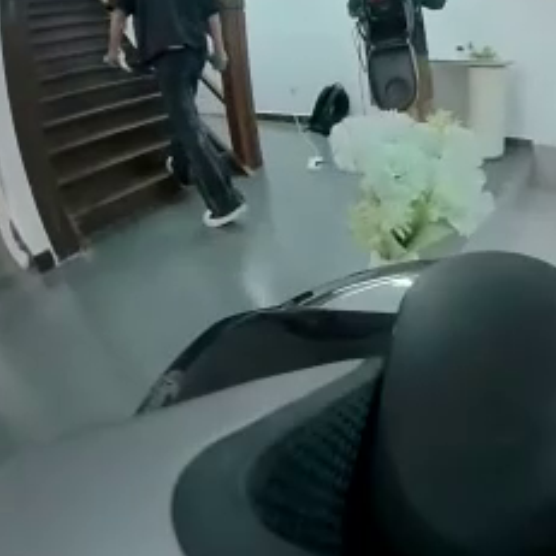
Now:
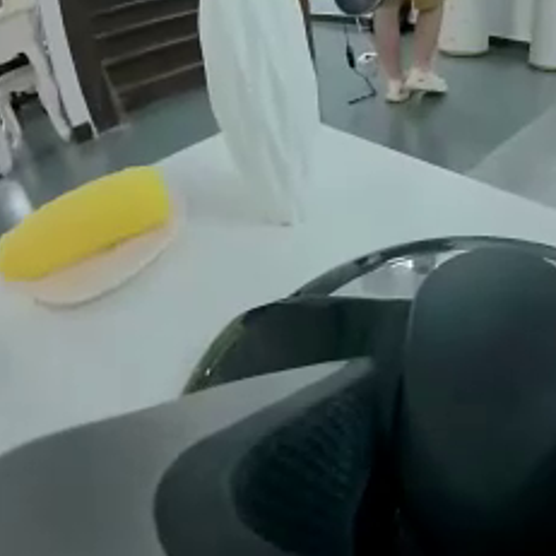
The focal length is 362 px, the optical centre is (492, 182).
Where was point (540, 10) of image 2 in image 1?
[472, 107]
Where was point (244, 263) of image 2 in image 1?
hidden
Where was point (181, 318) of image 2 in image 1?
hidden
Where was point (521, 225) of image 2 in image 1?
hidden
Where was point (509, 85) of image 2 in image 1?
hidden
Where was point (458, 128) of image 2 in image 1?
hidden
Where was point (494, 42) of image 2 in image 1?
hidden
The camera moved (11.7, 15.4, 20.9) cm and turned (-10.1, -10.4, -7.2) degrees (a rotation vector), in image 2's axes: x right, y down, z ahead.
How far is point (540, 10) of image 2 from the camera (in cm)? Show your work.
In image 1: (472, 107)
Lens distortion: too large to triangulate
Depth by eye ≈ 232.7 cm
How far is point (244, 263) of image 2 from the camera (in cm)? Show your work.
In image 1: hidden, so can't triangulate
Depth by eye ≈ 23.1 cm
